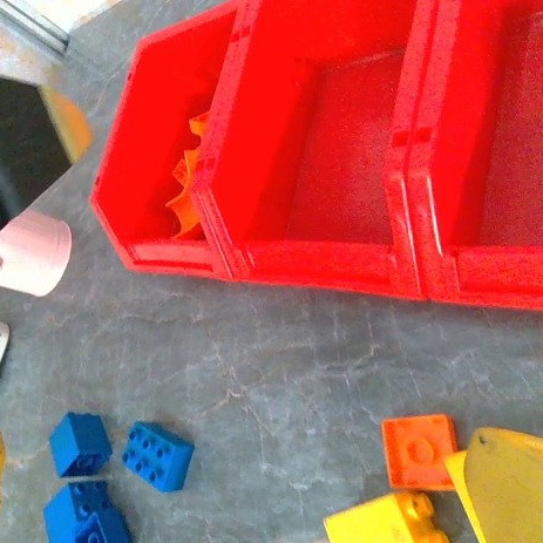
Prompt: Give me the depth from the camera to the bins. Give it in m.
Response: 0.243

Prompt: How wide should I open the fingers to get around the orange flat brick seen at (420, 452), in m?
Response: 0.033

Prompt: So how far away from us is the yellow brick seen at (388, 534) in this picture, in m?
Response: 0.196

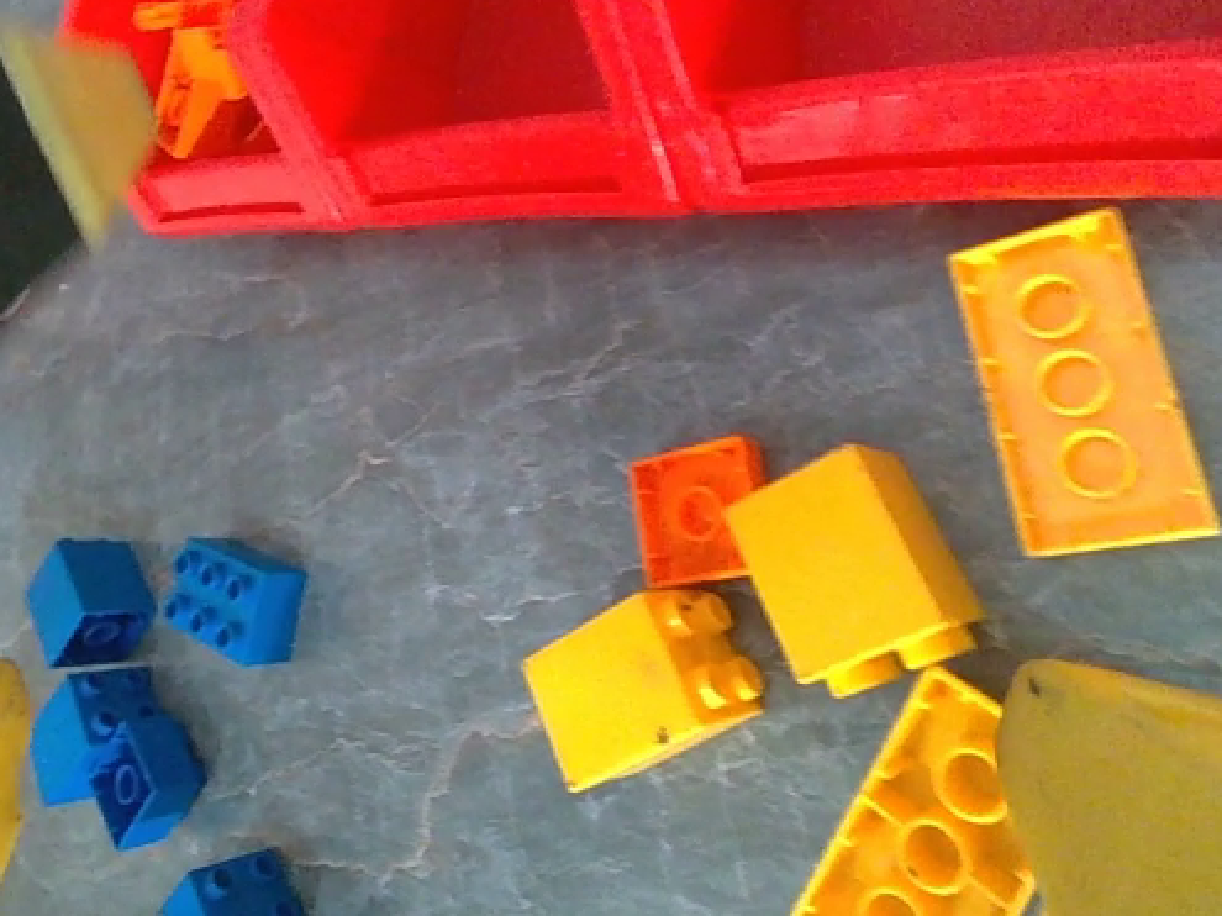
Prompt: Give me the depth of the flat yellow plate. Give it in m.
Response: 0.187

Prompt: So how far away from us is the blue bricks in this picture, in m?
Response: 0.351

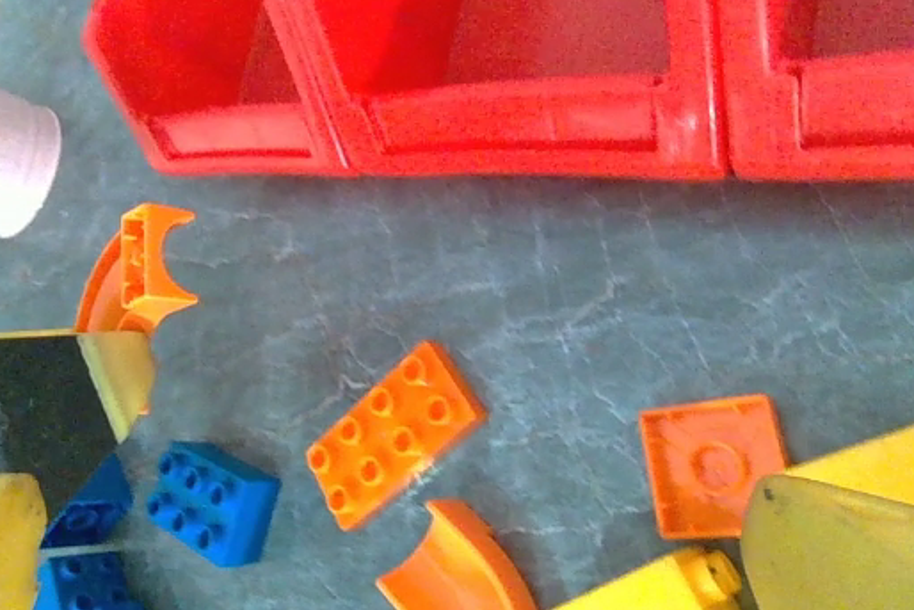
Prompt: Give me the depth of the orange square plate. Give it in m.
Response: 0.173

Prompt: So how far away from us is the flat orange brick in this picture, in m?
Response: 0.223

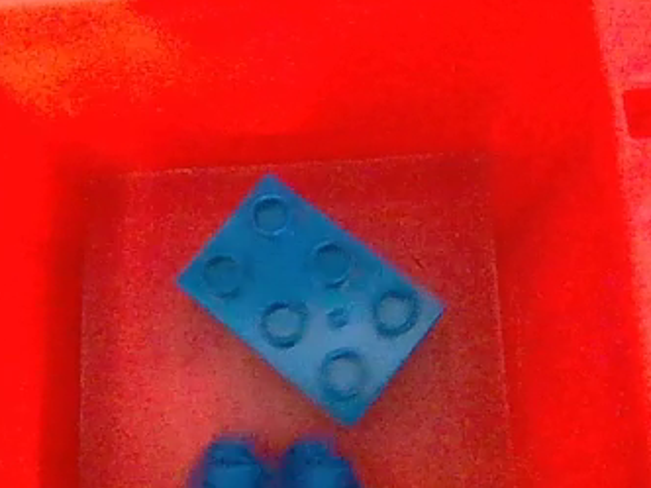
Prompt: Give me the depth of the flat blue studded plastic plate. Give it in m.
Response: 0.152

